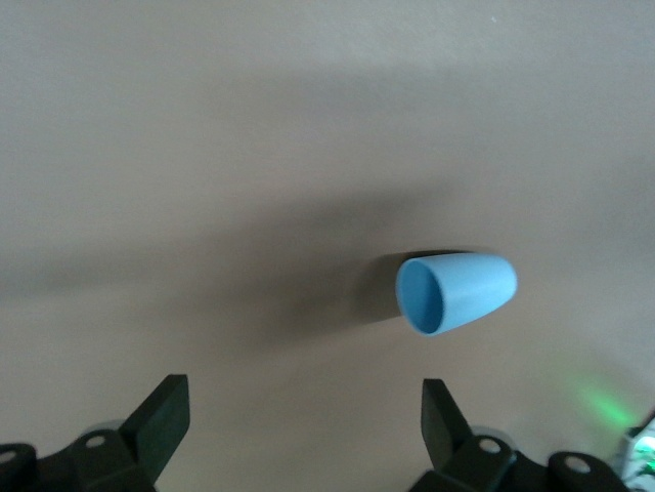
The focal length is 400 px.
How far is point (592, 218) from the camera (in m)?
0.487
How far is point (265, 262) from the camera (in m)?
0.361
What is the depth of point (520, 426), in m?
0.614
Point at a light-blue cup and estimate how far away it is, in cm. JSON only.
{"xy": [444, 291], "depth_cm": 36.1}
